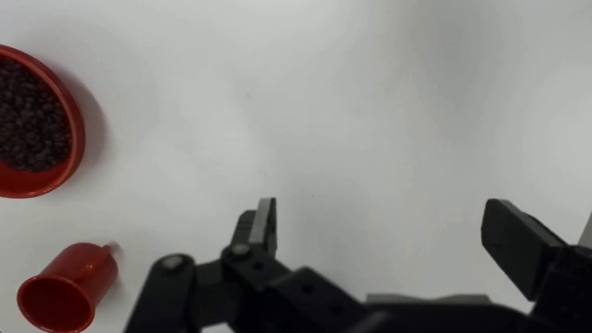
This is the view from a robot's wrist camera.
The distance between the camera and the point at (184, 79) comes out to 0.427 m.
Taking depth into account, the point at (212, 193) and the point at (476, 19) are 0.363 m apart.
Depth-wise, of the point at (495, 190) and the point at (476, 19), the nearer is the point at (476, 19).
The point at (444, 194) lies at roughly 0.473 m from the camera.
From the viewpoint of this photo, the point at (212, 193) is 0.482 m away.
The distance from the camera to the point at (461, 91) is 0.423 m.
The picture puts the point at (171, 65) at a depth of 0.421 m.
